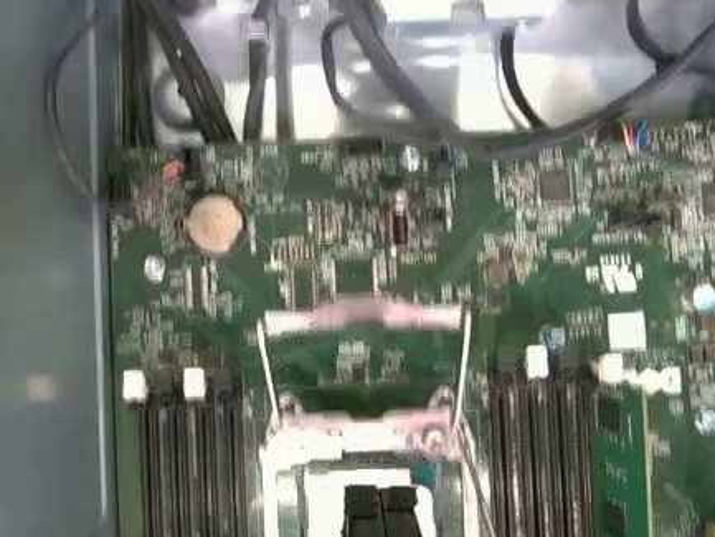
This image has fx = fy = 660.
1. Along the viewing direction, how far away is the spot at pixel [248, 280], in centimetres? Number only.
23.6
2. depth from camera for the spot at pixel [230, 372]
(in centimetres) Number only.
22.1
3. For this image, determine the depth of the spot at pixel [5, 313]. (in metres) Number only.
0.169
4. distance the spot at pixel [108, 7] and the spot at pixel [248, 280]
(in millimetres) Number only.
106
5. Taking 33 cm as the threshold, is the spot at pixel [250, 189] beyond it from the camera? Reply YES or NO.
NO.
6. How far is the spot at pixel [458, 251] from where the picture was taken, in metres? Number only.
0.237
